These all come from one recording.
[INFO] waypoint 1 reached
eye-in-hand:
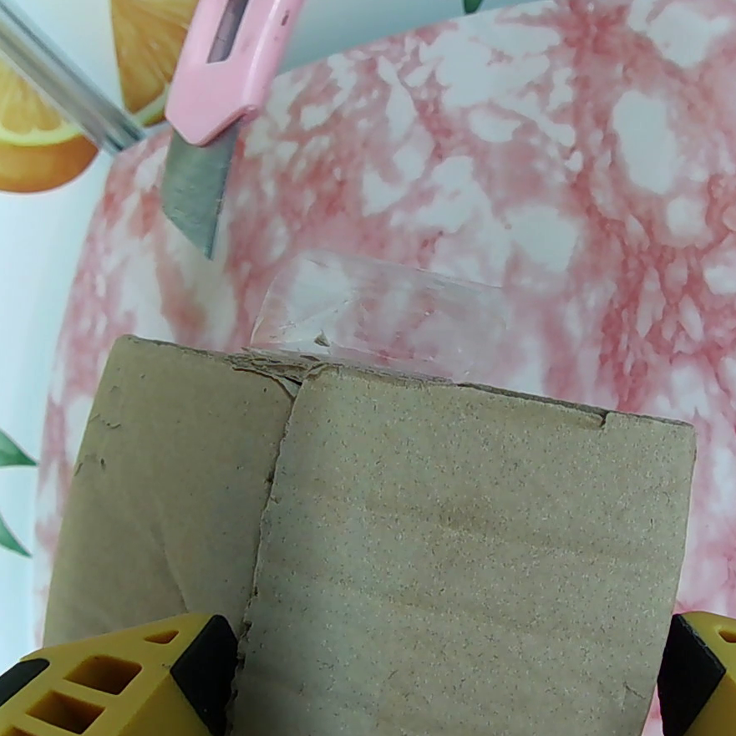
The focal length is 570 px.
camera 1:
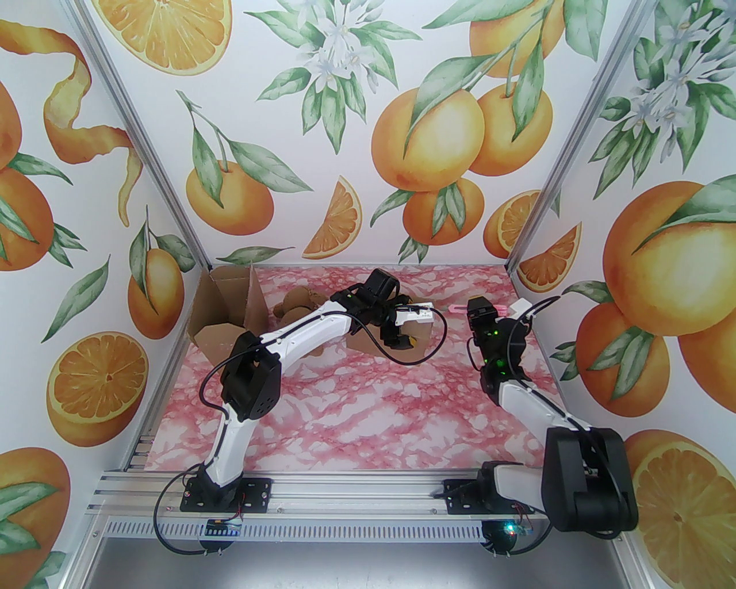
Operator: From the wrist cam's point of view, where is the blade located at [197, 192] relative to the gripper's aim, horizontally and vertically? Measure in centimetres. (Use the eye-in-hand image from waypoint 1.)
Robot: The offset is 4.0 cm to the left and 6.9 cm up.
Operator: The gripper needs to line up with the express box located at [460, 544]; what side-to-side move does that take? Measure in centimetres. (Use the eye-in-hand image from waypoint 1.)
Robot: Estimate: 0.7 cm to the right.
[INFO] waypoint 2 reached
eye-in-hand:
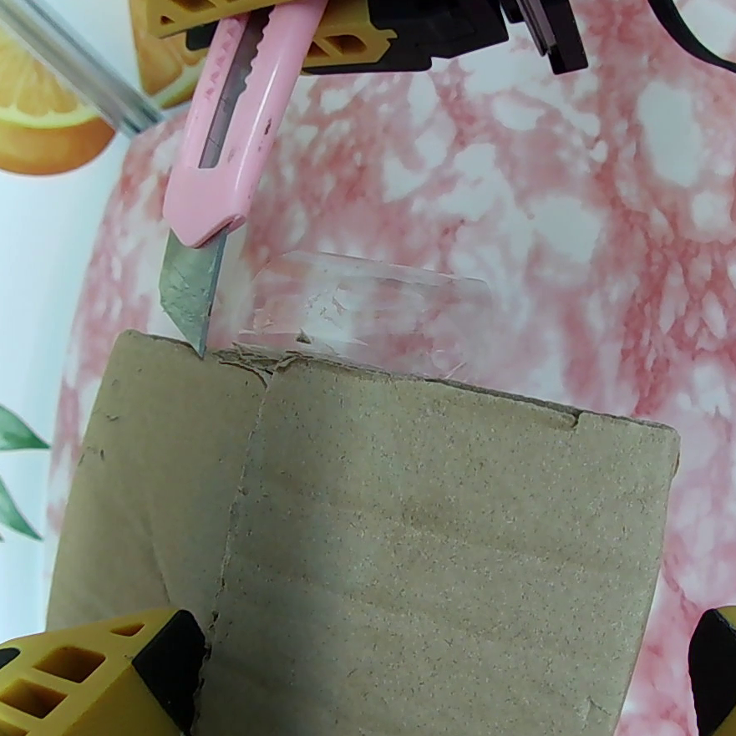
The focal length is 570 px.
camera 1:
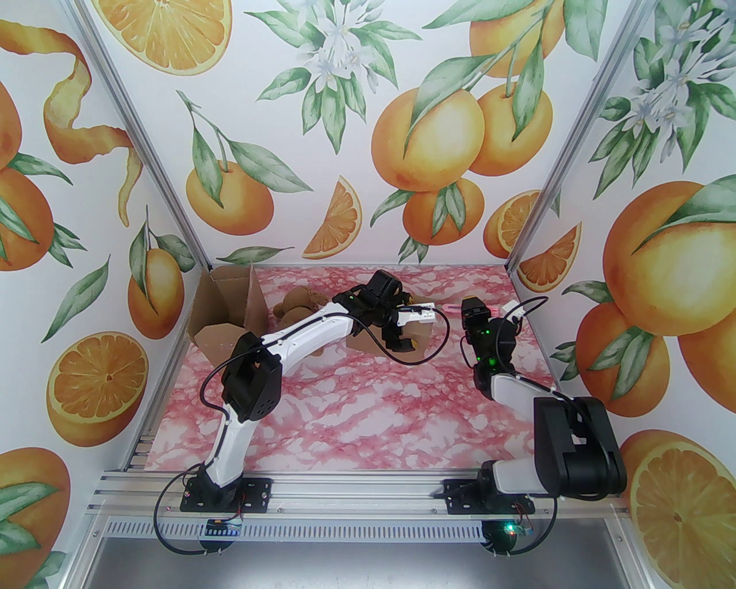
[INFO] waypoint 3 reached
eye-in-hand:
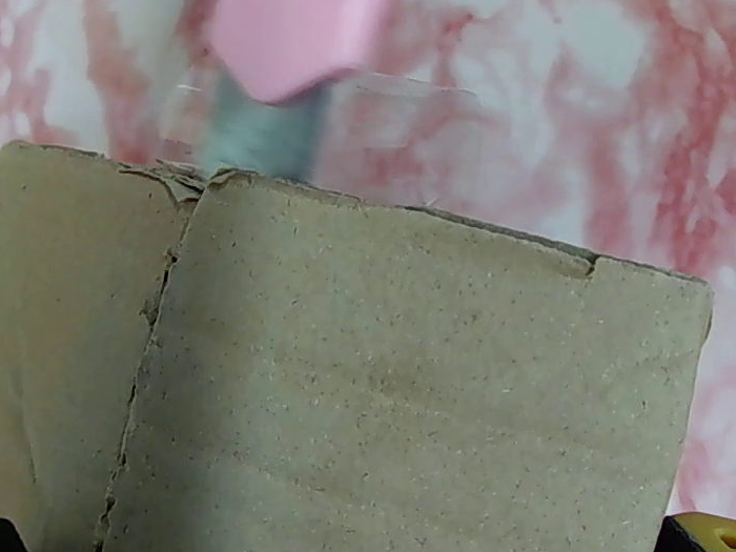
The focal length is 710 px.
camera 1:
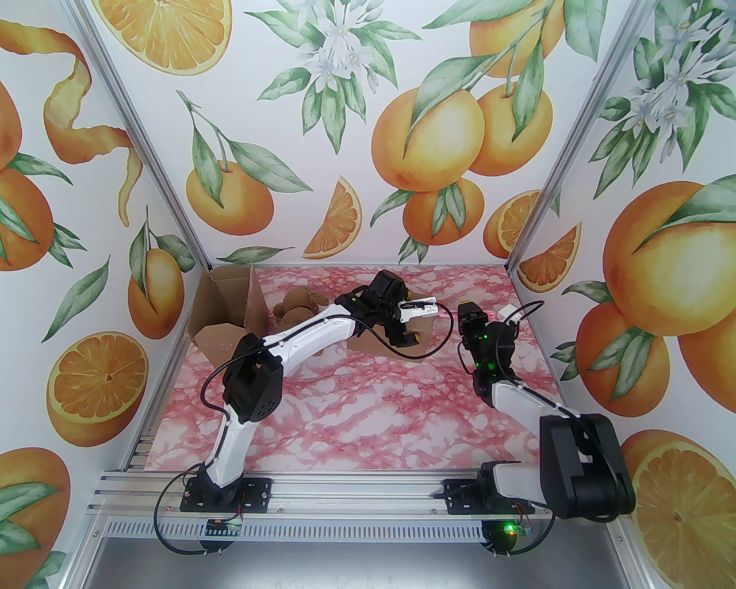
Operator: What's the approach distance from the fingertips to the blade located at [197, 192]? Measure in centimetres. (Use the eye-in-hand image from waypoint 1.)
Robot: 4.1 cm or so.
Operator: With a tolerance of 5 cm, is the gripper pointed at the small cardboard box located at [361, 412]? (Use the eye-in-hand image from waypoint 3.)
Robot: Yes
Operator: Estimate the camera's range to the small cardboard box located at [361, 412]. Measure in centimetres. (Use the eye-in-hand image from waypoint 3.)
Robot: I'd estimate 8.1 cm.
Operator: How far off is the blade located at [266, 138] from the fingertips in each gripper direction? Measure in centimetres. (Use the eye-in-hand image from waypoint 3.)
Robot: The blade located at [266, 138] is 0.2 cm to the left, 4.9 cm up and 2.9 cm forward.
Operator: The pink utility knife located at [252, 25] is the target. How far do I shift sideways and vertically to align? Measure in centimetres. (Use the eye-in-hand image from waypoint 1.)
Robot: Translate 3.0 cm to the left and 10.2 cm up.
